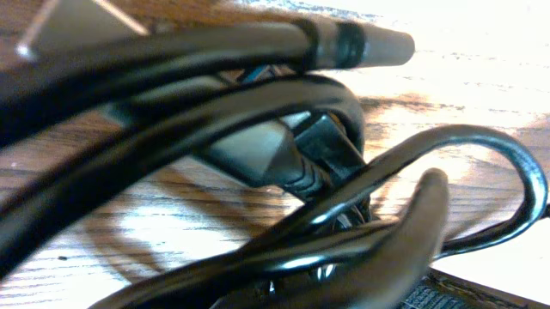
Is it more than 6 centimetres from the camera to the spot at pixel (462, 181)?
yes
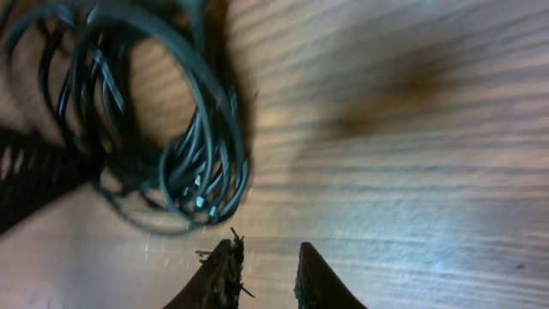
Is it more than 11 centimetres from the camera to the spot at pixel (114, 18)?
yes
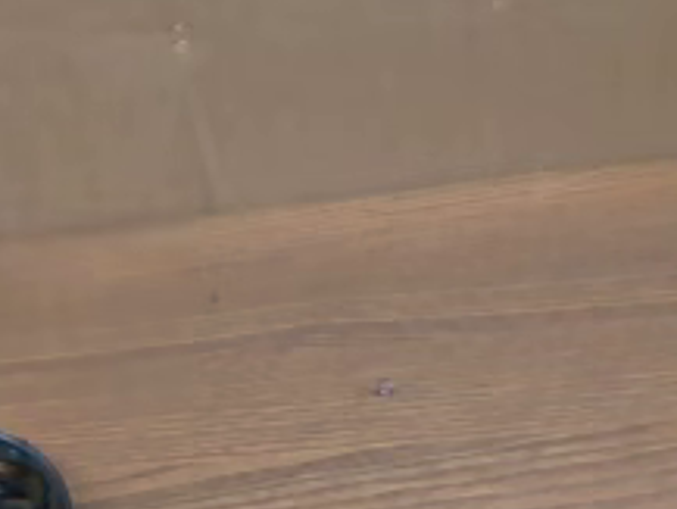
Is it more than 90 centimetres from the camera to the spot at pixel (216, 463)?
no
